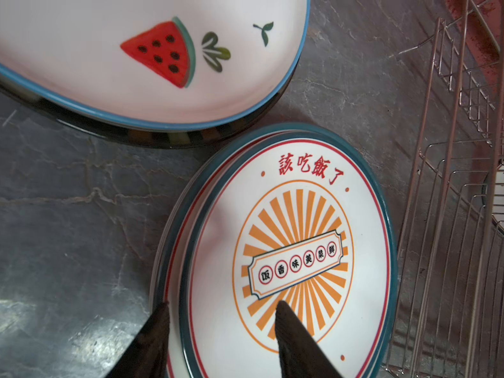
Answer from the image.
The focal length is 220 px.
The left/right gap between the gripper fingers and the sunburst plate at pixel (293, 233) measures 2.0 in right.
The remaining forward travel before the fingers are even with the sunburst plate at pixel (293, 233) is 2.4 in.
